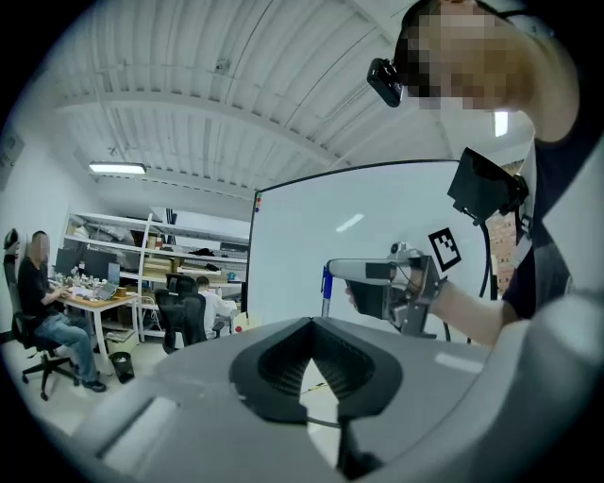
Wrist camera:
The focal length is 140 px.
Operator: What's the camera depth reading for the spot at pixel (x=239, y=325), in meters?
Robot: 0.59
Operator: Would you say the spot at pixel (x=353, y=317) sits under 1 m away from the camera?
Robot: yes
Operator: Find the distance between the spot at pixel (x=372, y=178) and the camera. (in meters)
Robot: 0.58
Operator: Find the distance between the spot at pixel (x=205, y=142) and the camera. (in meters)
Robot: 1.46
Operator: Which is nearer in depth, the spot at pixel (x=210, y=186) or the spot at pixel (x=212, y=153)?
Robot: spot at pixel (x=212, y=153)
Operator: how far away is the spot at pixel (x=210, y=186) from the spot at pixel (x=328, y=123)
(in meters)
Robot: 2.22
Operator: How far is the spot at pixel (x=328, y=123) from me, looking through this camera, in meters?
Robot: 1.33
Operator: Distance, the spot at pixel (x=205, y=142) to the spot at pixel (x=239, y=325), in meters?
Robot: 2.22
